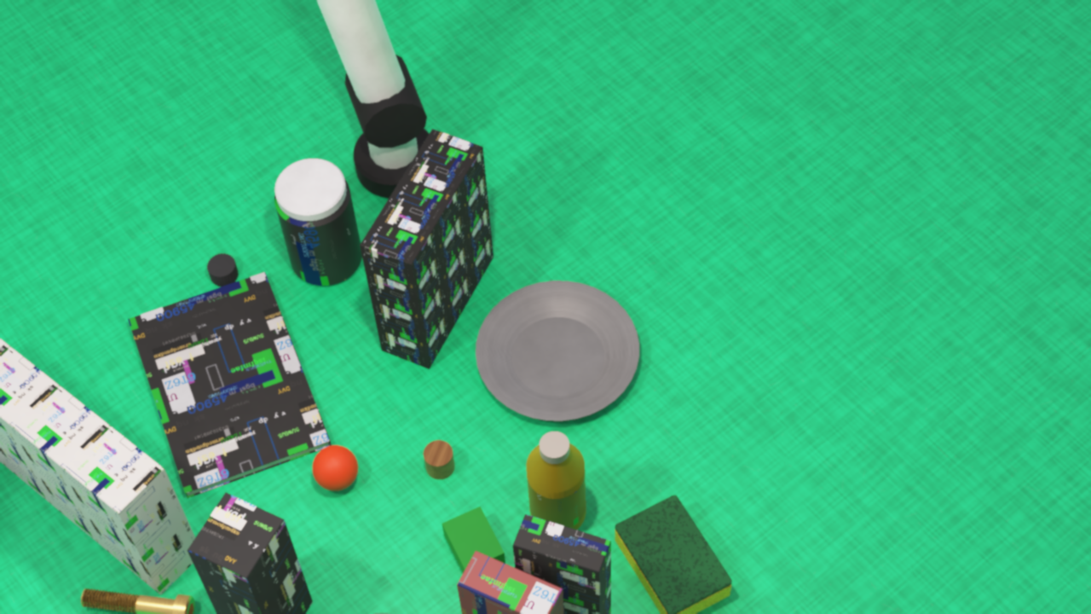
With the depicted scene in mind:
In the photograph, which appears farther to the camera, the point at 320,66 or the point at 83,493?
the point at 320,66

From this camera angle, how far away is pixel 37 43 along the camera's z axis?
2.290 metres

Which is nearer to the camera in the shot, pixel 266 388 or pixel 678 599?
pixel 678 599

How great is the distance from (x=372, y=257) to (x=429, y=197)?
87 mm

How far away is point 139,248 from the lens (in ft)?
6.935

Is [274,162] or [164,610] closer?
[164,610]

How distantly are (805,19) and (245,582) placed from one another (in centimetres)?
105.4

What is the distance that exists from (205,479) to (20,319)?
322 millimetres

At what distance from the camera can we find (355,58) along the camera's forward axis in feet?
6.389

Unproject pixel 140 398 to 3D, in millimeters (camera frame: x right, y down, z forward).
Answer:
(-452, 102, 2004)

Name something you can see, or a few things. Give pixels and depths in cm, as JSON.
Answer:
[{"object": "book", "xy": [228, 385], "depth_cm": 199.5}, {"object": "jar", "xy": [318, 222], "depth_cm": 197.1}]

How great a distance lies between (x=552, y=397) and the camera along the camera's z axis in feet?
6.503

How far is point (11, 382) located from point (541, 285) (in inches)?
23.39

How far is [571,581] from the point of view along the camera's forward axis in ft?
5.611

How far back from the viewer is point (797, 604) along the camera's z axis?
184.8cm

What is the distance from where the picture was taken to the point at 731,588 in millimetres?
1859

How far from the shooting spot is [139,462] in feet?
5.708

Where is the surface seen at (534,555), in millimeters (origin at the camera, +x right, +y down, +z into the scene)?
(-10, 234, 1690)
